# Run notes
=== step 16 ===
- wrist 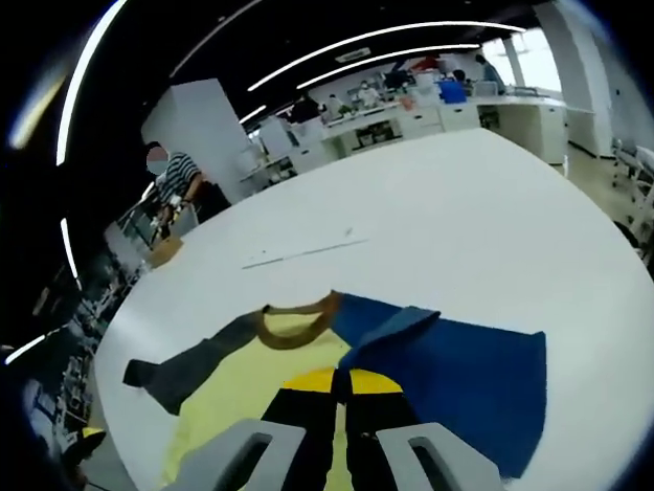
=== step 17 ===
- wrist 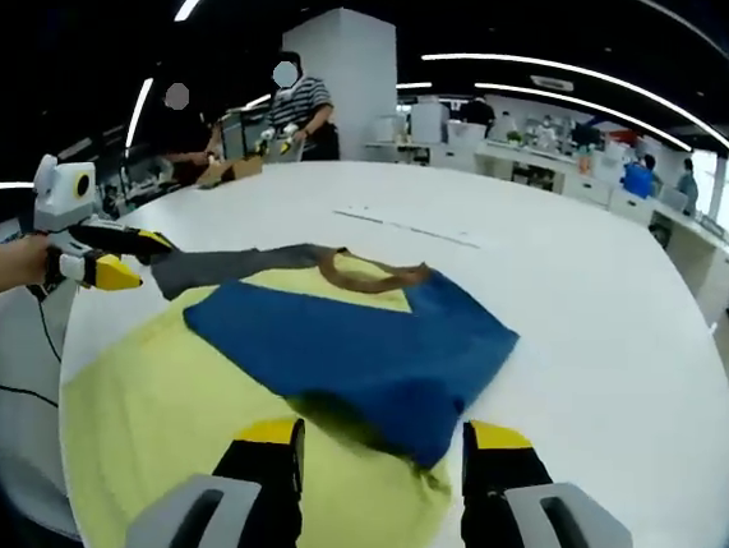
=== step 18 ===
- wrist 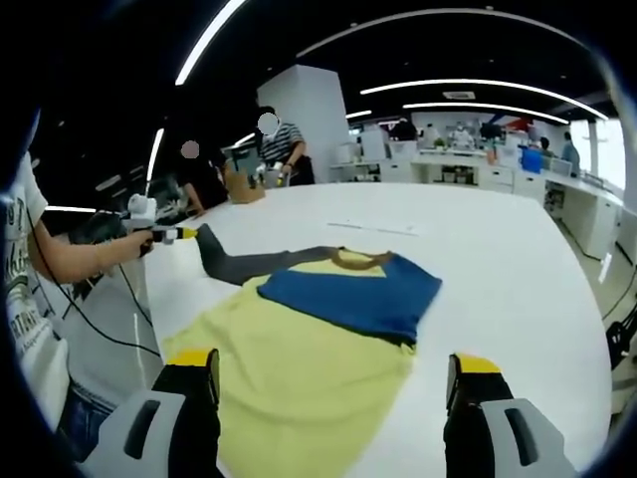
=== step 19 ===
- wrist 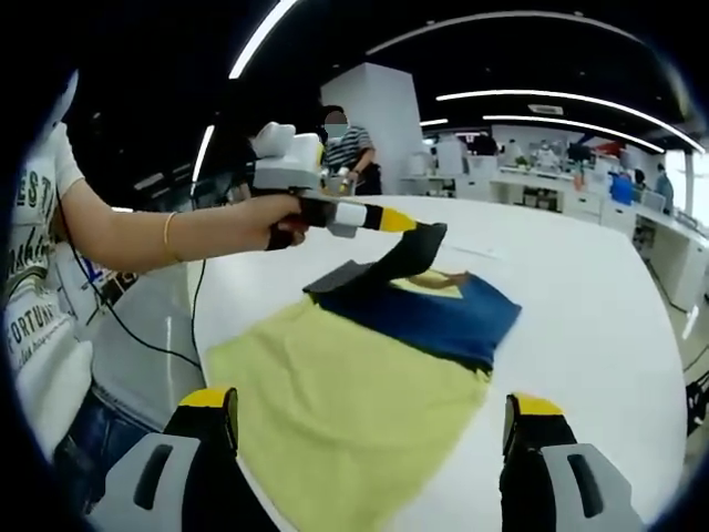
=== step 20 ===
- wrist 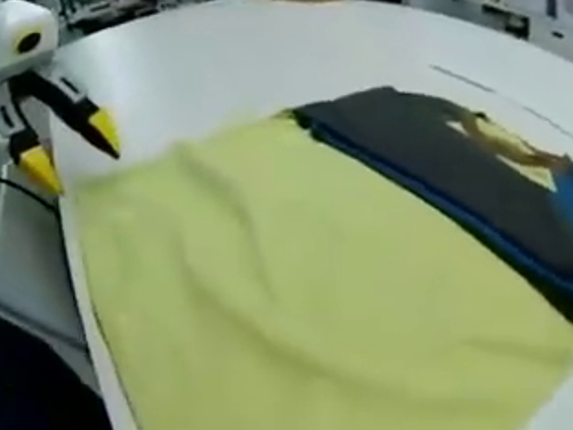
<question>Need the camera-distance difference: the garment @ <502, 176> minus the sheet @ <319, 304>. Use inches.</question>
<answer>Around 3.7 inches.</answer>
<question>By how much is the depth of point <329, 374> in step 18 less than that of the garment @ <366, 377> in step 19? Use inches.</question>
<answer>1.5 inches.</answer>
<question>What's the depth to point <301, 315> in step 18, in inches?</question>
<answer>Around 12.5 inches.</answer>
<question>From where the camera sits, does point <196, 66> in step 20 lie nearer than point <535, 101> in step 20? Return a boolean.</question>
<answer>False</answer>
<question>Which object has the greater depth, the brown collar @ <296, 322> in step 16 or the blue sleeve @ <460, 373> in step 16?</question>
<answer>The brown collar.</answer>
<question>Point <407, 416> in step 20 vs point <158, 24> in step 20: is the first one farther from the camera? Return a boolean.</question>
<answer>False</answer>
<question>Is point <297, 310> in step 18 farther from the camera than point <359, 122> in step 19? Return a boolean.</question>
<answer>False</answer>
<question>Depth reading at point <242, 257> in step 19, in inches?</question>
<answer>Around 30.4 inches.</answer>
